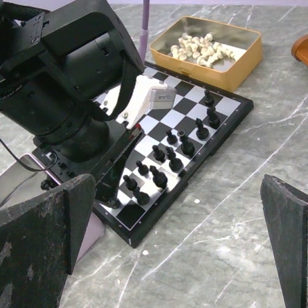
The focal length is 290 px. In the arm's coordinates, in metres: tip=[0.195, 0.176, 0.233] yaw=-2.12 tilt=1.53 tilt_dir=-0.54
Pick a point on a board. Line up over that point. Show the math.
Board: pixel (234, 108)
Going straight down, the gripper lands at: (232, 284)
Offset right in the picture ≈ 0.028 m
Offset up in the picture ≈ 0.251 m
Picture right, in the arm's axes = (cos(yaw), sin(yaw)) = (cos(-2.12), sin(-2.12)) = (-0.522, -0.853)
Picture up, in the arm's axes = (-sin(yaw), cos(yaw)) = (0.853, -0.522)
Move = offset right × picture right + offset up × picture up = 0.028 × (-0.522, -0.853) + 0.251 × (0.853, -0.522) = (0.199, -0.155) m
Target = tip + move = (0.195, 0.176) + (0.199, -0.155) = (0.394, 0.021) m
Length of the move = √(0.199² + (-0.155)²) = 0.252 m
Already lined up (within 0.02 m)? 0.252 ≥ 0.02, so no
